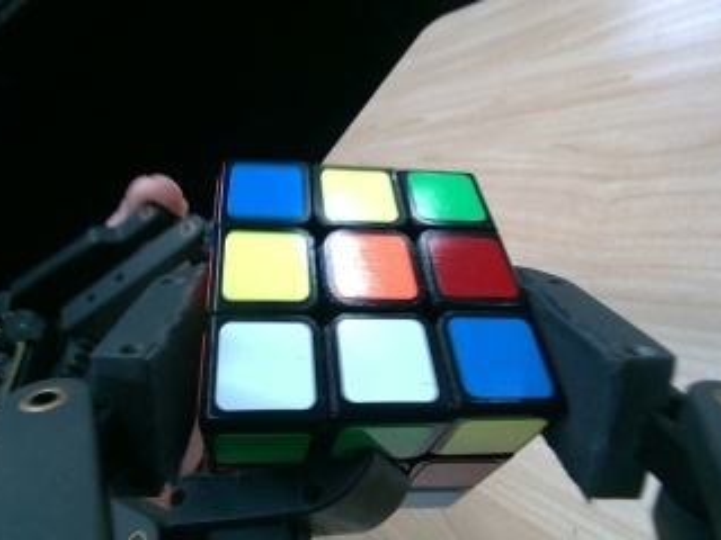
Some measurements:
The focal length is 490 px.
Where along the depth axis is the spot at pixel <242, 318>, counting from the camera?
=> 7.4 centimeters
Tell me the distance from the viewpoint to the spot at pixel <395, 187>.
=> 9.8 centimeters
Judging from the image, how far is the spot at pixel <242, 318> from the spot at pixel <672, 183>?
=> 25.8 centimeters
